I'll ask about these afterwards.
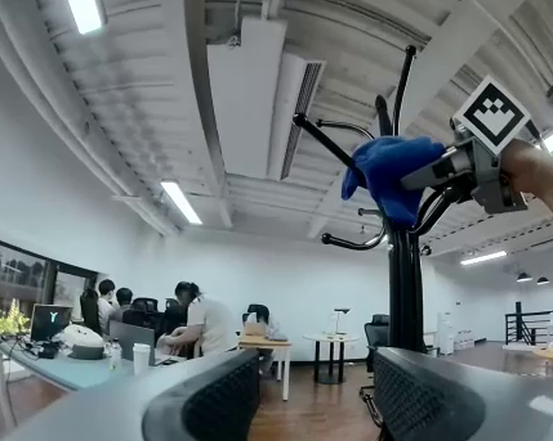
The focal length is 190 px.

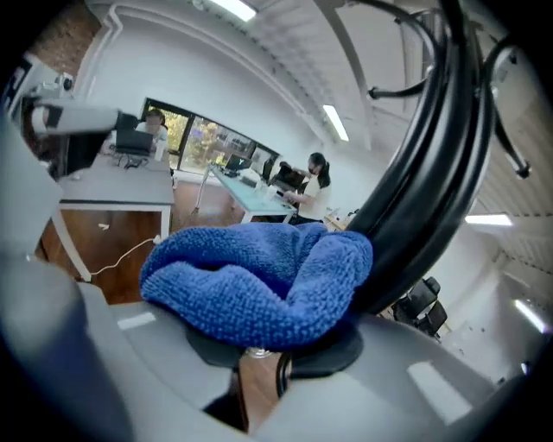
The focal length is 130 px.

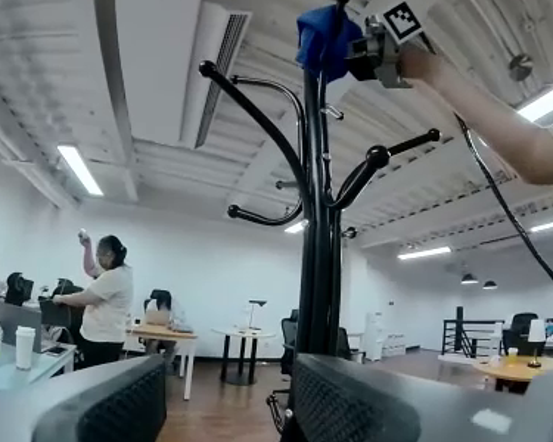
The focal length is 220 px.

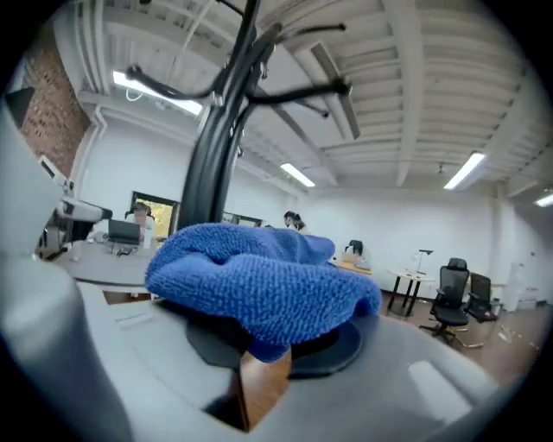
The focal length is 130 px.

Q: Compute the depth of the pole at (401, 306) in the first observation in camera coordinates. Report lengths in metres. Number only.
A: 0.21
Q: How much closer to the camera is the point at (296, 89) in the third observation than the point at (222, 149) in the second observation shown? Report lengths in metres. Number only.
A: 0.89
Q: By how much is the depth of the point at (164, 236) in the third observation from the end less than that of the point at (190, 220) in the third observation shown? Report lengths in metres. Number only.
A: 2.99
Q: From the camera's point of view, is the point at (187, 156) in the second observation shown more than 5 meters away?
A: No
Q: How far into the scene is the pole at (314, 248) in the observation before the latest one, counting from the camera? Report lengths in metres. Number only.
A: 0.28
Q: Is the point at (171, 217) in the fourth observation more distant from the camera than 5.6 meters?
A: No
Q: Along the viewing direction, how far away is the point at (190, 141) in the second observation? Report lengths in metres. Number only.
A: 2.24
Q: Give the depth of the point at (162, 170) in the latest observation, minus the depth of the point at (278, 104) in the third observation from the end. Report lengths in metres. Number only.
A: -0.51
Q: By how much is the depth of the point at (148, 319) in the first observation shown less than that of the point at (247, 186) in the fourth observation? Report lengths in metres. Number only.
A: 1.77
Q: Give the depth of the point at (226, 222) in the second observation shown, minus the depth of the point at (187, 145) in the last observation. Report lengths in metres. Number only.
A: -0.32
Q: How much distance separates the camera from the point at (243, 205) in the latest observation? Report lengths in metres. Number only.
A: 3.53
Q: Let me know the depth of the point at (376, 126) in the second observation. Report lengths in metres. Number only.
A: 2.05
